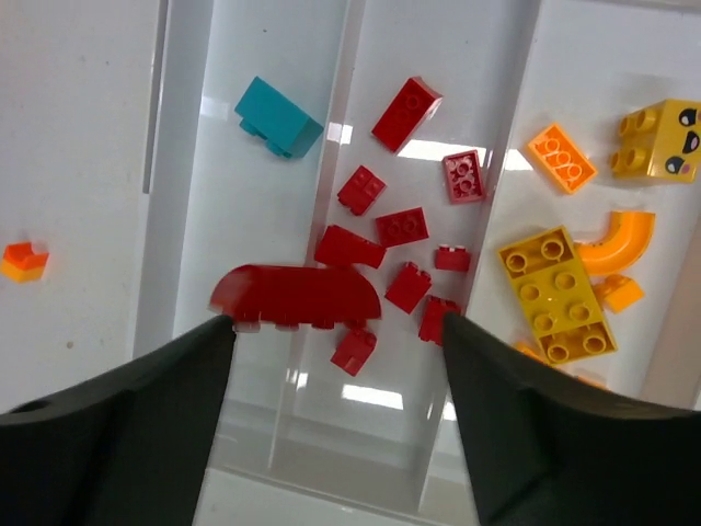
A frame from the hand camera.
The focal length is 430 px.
Prompt: The red studded block @ (414, 104) width (centimeters)? Return JSON.
Response: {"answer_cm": 1.7}

Prompt: How long is it, the red studded block @ (414, 104) (centimeters)? Return JSON.
Response: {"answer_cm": 3.4}

Prompt: How much is the distance from the orange curve @ (621, 247) to the red studded block @ (414, 104) (centimeters)? Return JSON.
Response: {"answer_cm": 12.0}

Prompt: What's the distance from my viewpoint to the red studded block @ (414, 104) (centimeters)? Return JSON.
Response: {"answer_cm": 20.2}

Prompt: How far off is the orange curve @ (621, 247) from whoever took this picture (centimeters)? Return JSON.
Response: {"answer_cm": 20.5}

